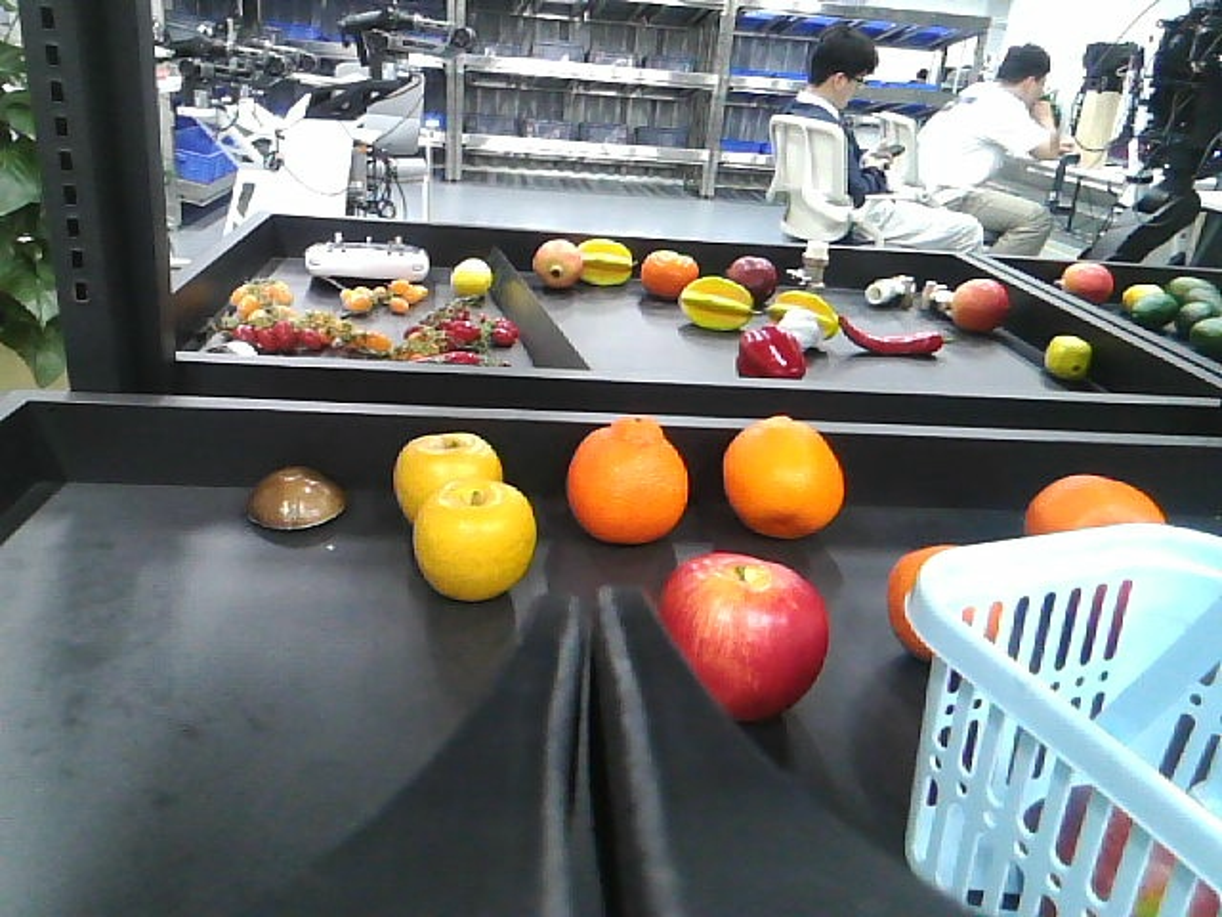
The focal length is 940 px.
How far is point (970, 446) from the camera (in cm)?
83.0
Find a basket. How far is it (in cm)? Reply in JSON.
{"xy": [1066, 778], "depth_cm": 34.0}
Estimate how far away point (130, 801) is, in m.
0.446
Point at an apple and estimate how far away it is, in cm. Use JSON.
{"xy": [745, 619], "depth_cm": 51.3}
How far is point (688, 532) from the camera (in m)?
0.759
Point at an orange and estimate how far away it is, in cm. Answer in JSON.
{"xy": [625, 469], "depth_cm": 70.2}
